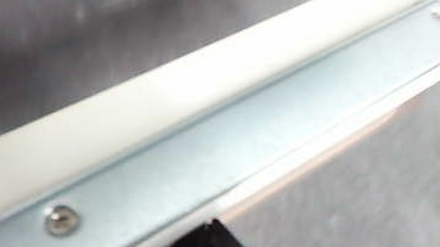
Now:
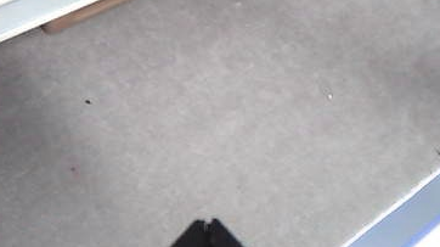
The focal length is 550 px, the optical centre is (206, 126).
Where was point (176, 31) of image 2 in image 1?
out of view
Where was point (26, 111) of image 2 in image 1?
out of view
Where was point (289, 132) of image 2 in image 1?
out of view
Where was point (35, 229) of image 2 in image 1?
out of view
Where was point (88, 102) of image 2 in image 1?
out of view
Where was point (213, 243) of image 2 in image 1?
on the gripper
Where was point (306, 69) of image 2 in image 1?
out of view
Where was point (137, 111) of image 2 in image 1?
out of view
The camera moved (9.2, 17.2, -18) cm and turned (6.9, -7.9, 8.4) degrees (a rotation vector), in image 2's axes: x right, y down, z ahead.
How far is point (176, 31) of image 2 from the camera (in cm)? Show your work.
Same point in image 1: out of view, so can't triangulate
Estimated depth ≈ 42.2 cm
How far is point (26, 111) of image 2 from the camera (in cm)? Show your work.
Same point in image 1: out of view, so can't triangulate
Estimated depth ≈ 37.4 cm
